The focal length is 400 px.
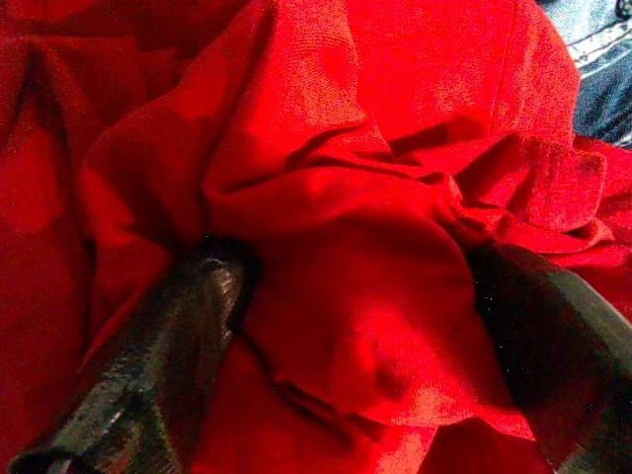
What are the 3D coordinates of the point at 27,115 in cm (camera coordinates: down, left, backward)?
(-2.7, 6.6, -9.2)

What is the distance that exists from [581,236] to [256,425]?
0.089m

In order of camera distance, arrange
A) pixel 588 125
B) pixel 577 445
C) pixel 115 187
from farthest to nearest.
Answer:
1. pixel 588 125
2. pixel 115 187
3. pixel 577 445

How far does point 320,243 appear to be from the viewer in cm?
8.2

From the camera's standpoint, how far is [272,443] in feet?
0.249

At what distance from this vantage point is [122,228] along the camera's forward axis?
85mm

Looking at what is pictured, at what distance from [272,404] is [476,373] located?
0.041 metres

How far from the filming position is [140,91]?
0.316 ft

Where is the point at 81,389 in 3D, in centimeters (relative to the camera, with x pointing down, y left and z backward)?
(2.1, 3.2, -5.4)

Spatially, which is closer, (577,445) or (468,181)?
(577,445)

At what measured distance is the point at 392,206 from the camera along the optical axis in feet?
0.264

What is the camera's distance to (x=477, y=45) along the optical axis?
99 millimetres

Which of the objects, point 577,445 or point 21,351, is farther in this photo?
point 21,351

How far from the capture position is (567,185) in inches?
3.71

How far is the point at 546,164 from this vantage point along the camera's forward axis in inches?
3.65

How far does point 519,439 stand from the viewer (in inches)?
3.42

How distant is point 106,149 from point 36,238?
27 mm

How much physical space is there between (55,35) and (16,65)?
0.046ft

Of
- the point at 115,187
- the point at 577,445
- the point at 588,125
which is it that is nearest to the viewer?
the point at 577,445

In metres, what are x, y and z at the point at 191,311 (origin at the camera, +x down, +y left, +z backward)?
(0.014, 0.022, -0.069)

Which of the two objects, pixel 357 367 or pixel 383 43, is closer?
pixel 357 367

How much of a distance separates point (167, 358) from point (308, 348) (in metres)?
0.028

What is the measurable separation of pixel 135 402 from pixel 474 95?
9.9cm
